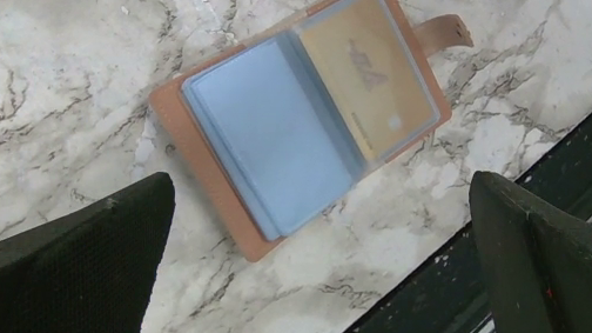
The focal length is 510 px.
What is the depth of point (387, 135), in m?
0.307
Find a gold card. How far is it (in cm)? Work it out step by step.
Position in the image: (354, 42)
Edges: (333, 5), (407, 141)
Size in the image = √((407 - 333)² + (141 - 5)²) = 155 px
Real size ≈ 9.3 cm
Depth = focal length × real size / size in the image = 510 × 9.3 / 155 = 30.6 cm
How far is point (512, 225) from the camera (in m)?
0.114
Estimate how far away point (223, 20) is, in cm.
27.8
